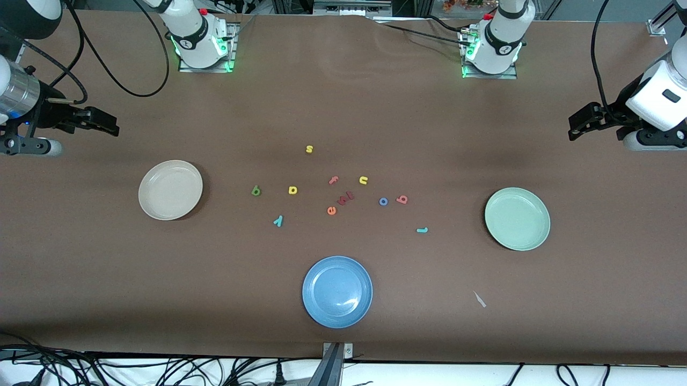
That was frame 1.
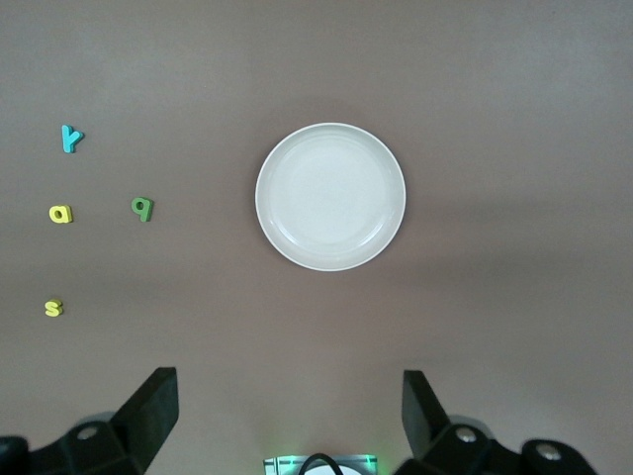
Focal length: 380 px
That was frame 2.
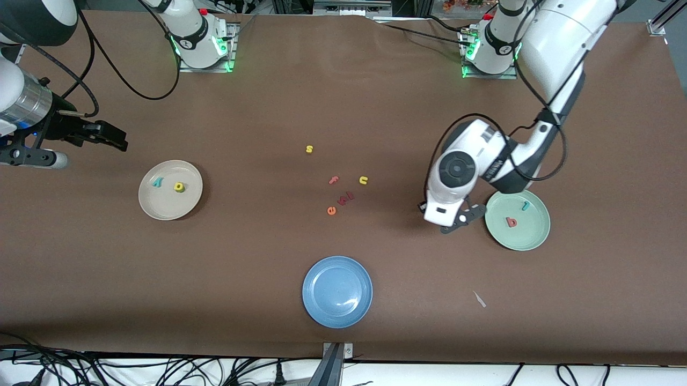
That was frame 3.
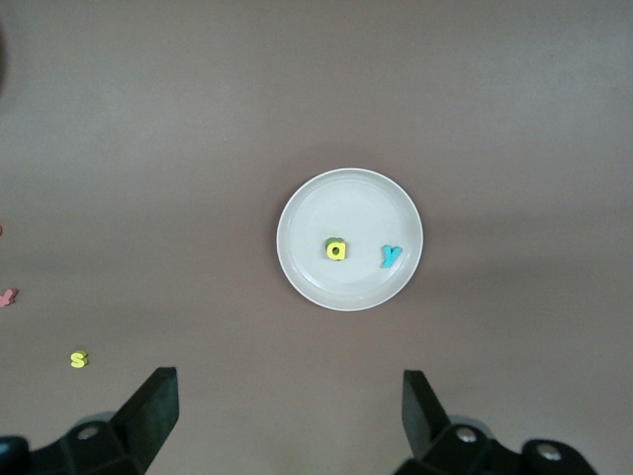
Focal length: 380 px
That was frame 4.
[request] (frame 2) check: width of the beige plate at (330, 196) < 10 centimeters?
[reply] no
